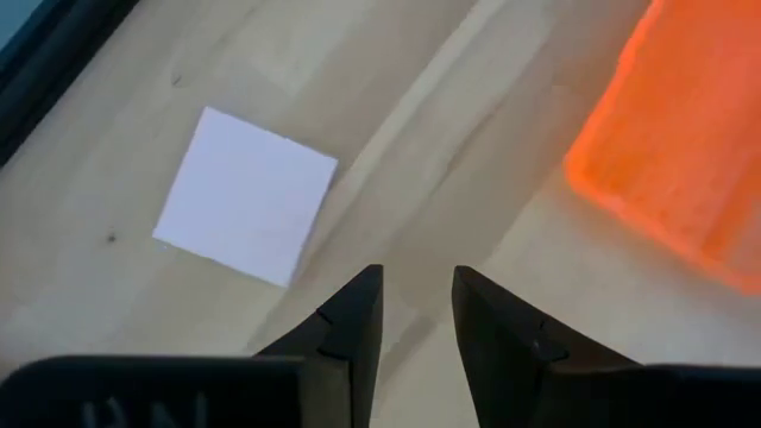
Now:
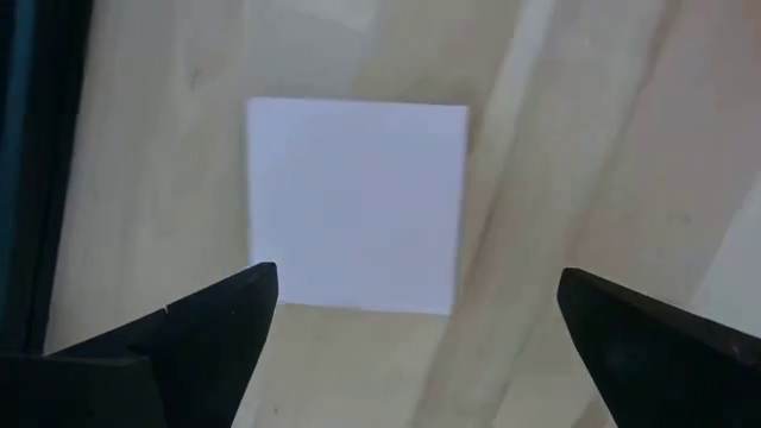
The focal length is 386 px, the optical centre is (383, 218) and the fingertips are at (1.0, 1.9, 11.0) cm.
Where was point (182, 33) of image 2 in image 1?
[178, 51]
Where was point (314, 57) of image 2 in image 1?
[255, 97]
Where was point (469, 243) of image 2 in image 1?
[313, 245]
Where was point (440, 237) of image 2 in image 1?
[296, 234]
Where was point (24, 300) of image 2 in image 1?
out of view
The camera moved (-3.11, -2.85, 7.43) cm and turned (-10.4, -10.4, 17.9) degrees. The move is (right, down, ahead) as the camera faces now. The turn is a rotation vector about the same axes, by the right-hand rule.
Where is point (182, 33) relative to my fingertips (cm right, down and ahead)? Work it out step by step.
In image 1: (178, 51)
Lens distortion: small, but the parallax is too slight for a reliable depth
Depth ≈ 14.1 cm
Right of the camera = (x - centre x) · depth / focal length = (182 - 383) · 14.1 / 386 = -7.3 cm
Down from the camera = (y - centre y) · depth / focal length = (33 - 218) · 14.1 / 386 = -6.8 cm
From the fingertips = (right, down, depth) - fingertips = (-7.3, -6.8, 14.1) - (1.0, 1.9, 11.0) = (-8.3, -8.7, 3.1) cm
Would the fingertips close on that exact spot? no
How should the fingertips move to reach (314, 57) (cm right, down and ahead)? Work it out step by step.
In image 1: (255, 97)
Lens distortion: small
Without the rotation = (255, 97) rotated by (10.4, 10.4, -17.9) degrees = (281, 61)
Parallax in x = 281 - 314 = -33 px
Pixels from centre = 281 - 383 = -102 px
Depth = (focal length · move right - pixels from centre · move ahead) / parallax = (386 · (-3.11) - (-102) · 7.43) / (-33) = (-1200.46 - (-757.86)) / (-33) = -442.6 / (-33) = 13.4 cm
Right of the camera = (x - centre x) · depth / focal length = (314 - 383) · 13.4 / 386 = -2.4 cm
Down from the camera = (y - centre y) · depth / focal length = (57 - 218) · 13.4 / 386 = -5.6 cm
From the fingertips = (right, down, depth) - fingertips = (-2.4, -5.6, 13.4) - (1.0, 1.9, 11.0) = (-3.4, -7.5, 2.4) cm
Would the fingertips close on that exact spot? no
